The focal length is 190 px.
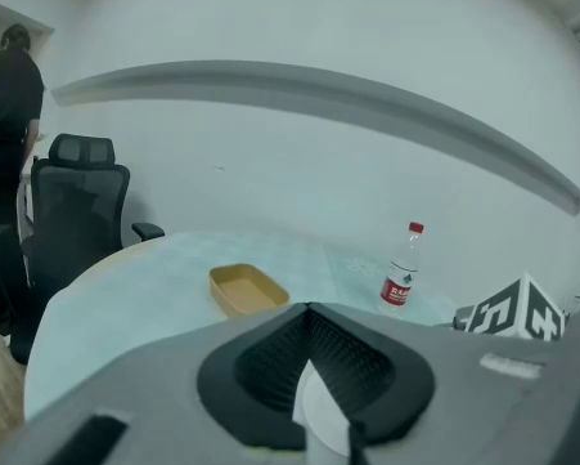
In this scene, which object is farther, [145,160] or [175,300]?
[145,160]

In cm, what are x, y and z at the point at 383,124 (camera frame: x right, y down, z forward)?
(44.2, -50.5, 77.1)

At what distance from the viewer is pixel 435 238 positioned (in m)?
0.85

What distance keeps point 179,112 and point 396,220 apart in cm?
131.8

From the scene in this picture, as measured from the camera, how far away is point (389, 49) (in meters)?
0.55

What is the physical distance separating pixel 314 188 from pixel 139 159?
1114 mm

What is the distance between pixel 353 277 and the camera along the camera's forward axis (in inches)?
23.89

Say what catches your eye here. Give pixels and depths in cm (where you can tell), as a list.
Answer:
- tan tray (247, 290): 42.8 cm
- red-capped water bottle (401, 271)
- office chair (79, 205)

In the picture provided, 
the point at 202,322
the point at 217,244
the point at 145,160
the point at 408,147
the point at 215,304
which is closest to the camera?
the point at 202,322

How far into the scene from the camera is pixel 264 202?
94.6 cm

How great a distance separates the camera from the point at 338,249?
0.85 metres

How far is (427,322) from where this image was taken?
0.40 meters

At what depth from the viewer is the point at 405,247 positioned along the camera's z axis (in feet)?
1.31

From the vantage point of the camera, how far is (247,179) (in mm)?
933

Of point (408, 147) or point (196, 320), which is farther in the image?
point (408, 147)

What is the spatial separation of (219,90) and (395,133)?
93.6cm

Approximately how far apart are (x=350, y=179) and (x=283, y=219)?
0.37m

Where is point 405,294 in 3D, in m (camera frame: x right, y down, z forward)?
(0.266, 0.149, 0.404)
